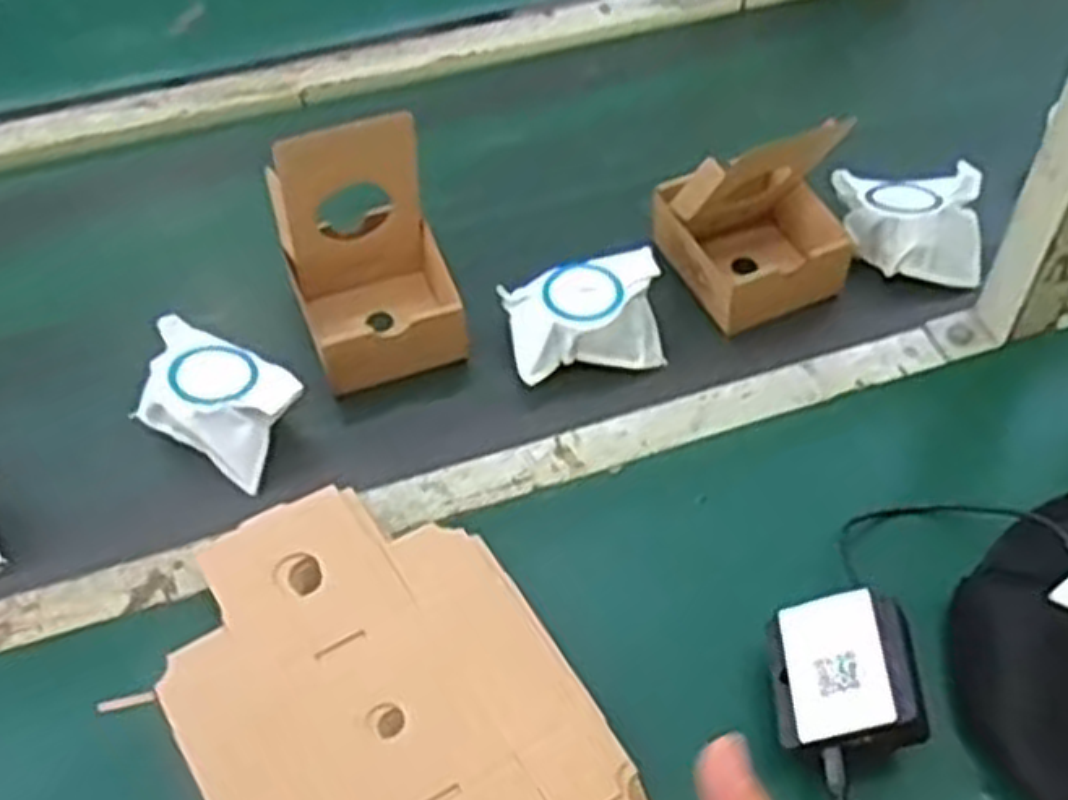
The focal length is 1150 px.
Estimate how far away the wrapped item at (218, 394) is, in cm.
74.6
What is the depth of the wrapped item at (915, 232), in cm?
83.5
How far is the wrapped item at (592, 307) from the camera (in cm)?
79.1
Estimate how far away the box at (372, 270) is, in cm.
75.5
